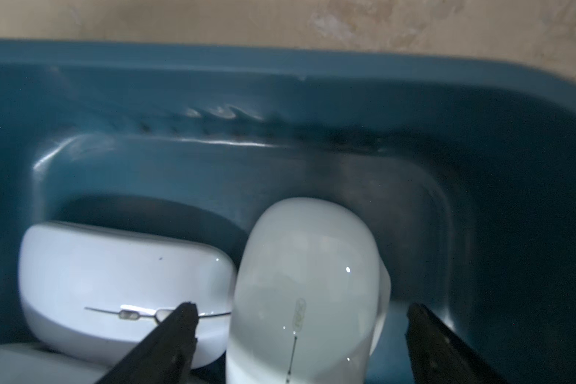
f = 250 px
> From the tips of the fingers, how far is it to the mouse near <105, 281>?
8.8 cm
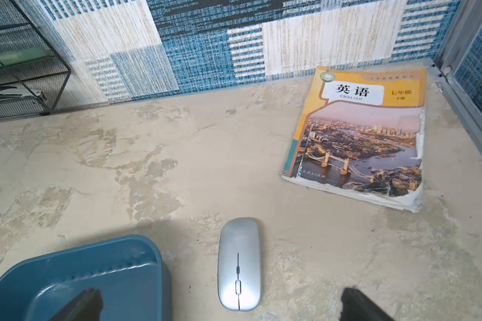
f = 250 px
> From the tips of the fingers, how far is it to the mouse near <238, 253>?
25.3 cm
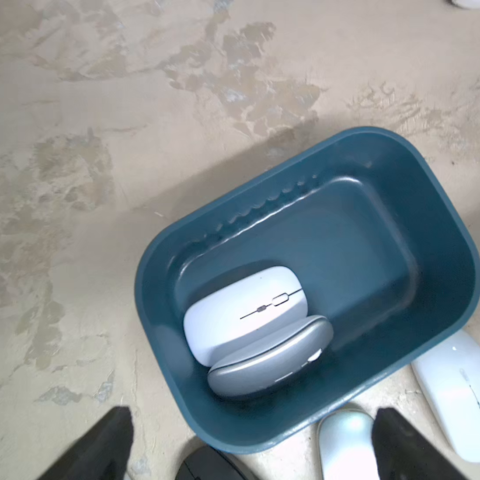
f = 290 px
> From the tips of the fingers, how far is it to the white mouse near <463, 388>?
23.2 cm
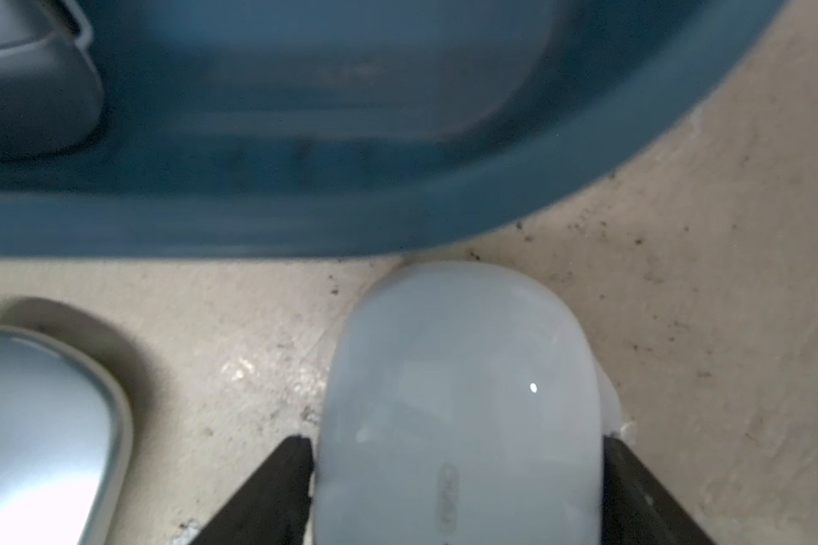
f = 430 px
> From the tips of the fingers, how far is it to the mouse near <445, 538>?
2.2 cm
